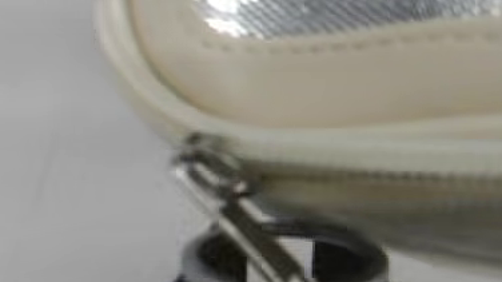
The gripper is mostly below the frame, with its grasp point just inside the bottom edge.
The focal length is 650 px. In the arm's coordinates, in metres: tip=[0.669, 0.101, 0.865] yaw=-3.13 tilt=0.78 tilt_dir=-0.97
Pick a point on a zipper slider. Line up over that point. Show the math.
Zipper slider: at (211, 171)
Spot straight below the gripper: (431, 273)
Gap right in the image ≈ 0.008 m (measured parallel to the ground, though from here the point appears left of the landing spot)
Gap up in the image ≈ 0.015 m
Image right, in the arm's axes = (cos(yaw), sin(yaw)) = (cos(-3.13), sin(-3.13)) = (-1.000, -0.012)
Image up, in the arm's axes = (-sin(yaw), cos(yaw)) = (0.012, -1.000)
Move = gap right × image right + gap up × image up = 0.008 × (-1.000, -0.012) + 0.015 × (0.012, -1.000) = (-0.008, -0.015) m
New position = tip + move = (0.669, 0.101) + (-0.008, -0.015) = (0.661, 0.086) m
Distance to move = √((-0.008)² + (-0.015)²) = 0.017 m
Lined up already (within 0.02 m)? 0.017 < 0.02, so yes
